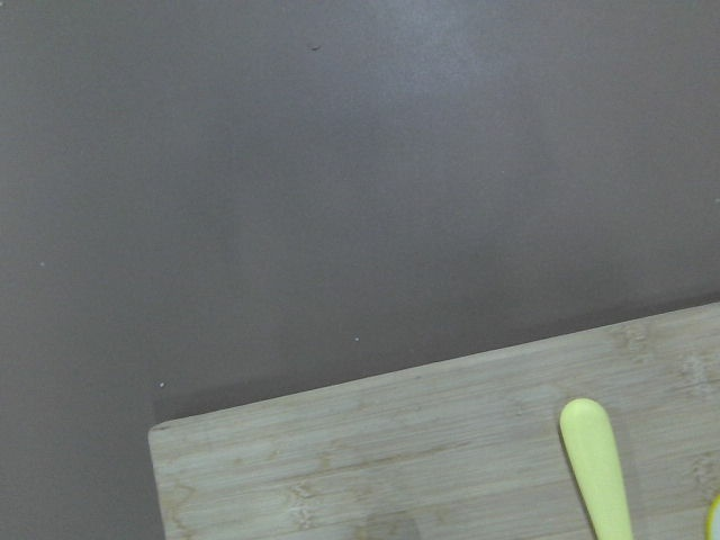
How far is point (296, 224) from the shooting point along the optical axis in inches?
11.43

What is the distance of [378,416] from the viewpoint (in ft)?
0.874

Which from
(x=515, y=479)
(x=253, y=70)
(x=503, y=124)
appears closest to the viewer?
(x=515, y=479)

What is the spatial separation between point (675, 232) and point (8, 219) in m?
0.377

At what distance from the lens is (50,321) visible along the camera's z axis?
11.99 inches

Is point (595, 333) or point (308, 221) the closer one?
point (595, 333)

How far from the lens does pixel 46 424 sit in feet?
0.978

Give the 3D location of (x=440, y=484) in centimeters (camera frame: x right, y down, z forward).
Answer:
(3.9, 10.8, 26.0)

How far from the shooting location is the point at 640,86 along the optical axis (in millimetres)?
274

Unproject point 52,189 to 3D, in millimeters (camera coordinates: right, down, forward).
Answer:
(-186, -47, 312)

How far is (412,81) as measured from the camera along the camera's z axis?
0.289 meters

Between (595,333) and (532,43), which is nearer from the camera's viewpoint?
(595,333)

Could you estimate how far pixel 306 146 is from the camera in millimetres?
294

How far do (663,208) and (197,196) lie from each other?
9.91 inches

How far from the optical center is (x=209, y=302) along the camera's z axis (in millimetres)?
293

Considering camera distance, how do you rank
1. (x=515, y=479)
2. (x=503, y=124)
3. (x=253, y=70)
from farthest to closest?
(x=253, y=70) → (x=503, y=124) → (x=515, y=479)

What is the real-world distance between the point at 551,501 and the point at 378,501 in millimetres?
85

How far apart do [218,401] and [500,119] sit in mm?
217

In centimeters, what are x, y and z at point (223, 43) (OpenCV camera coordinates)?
(-8.1, -13.3, 30.7)

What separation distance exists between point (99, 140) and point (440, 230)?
0.688ft

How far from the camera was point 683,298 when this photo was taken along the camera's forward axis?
0.857ft

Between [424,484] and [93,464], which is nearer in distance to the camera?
[424,484]

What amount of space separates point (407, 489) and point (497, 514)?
0.148 ft
